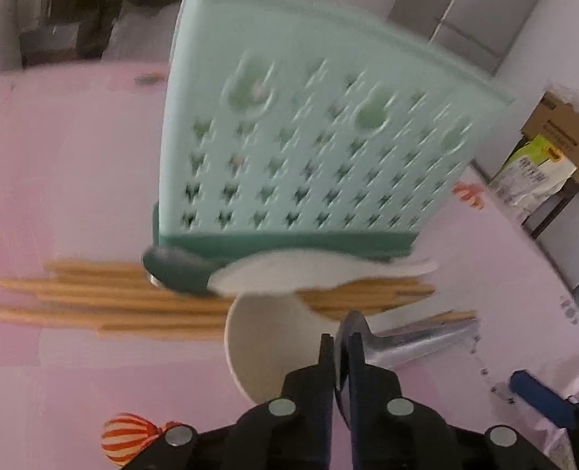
Say the depth of the spot at [309, 64]. (Unit: cm) Answer in JSON. -> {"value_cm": 11.9}
So how far away from us is the spot at [304, 17] in this picture? (Unit: cm) Answer in JSON. -> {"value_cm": 10.4}
hey which is further back, the spot at [575, 177] or the spot at [514, 417]
Answer in JSON. -> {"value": "spot at [575, 177]"}
the depth at the spot at [132, 448]? (Unit: cm) Answer in JSON. -> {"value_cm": 9.9}
Depth to the spot at [360, 416], please. (Unit: cm) Answer in JSON. -> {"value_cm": 7.3}
So how far away from us is the spot at [318, 6] in this picture? (Unit: cm) Answer in JSON. -> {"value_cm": 10.1}
